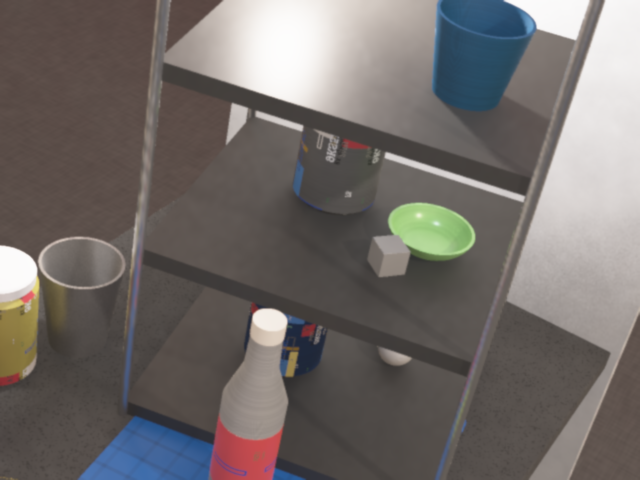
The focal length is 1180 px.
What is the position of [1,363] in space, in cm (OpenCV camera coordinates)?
(-32.4, 12.6, 120.1)

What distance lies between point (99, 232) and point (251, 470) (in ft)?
5.250

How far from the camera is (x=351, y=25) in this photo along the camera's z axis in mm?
1112

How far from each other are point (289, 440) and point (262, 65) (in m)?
0.405

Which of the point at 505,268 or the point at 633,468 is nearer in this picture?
the point at 505,268

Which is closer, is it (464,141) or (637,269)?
(464,141)

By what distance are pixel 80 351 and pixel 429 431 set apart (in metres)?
0.385

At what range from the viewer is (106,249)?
1.278 metres

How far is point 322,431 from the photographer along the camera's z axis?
1.227 m

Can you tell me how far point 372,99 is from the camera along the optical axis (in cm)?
99.9

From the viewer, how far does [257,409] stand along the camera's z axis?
1046 millimetres

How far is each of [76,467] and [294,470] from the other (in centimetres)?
21.6

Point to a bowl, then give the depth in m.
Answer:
[431, 231], 1.200 m

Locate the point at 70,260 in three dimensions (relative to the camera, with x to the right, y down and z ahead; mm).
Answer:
(-272, 22, 1285)

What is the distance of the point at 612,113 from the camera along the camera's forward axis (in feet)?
4.310

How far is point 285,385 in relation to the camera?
1274 millimetres

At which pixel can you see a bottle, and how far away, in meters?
(253, 406), 1.045 meters

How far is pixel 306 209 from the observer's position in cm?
120.2

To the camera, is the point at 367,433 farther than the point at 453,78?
Yes
